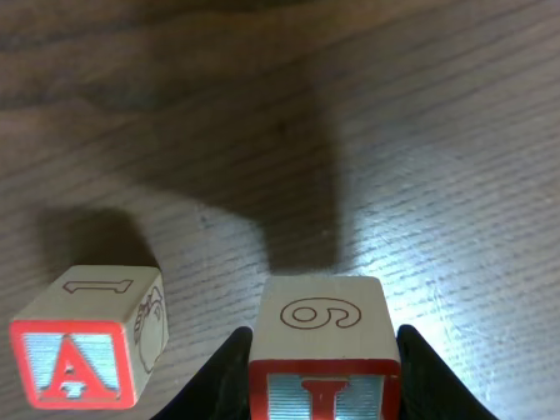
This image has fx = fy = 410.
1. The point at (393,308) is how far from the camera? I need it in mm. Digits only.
136
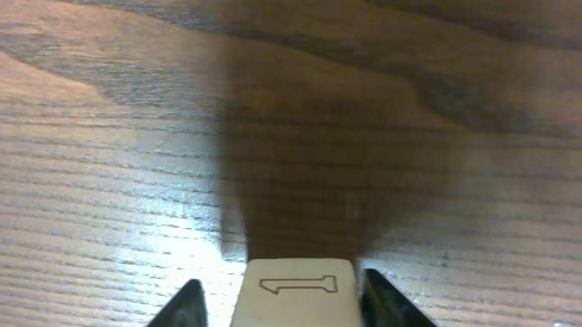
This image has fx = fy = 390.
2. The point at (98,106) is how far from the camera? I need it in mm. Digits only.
100
